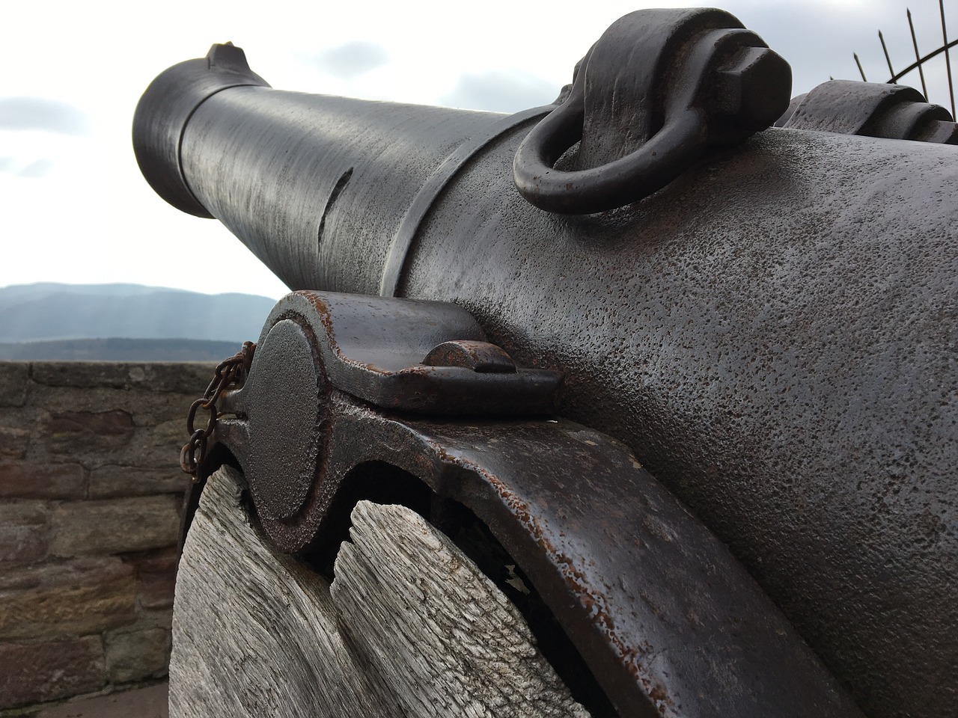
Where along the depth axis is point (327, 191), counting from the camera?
approximately 48.9 inches

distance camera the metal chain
approximately 41.3 inches

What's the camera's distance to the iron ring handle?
approximately 33.2 inches

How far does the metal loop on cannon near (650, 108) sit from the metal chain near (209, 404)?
approximately 17.9 inches

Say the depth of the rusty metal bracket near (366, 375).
approximately 31.8 inches

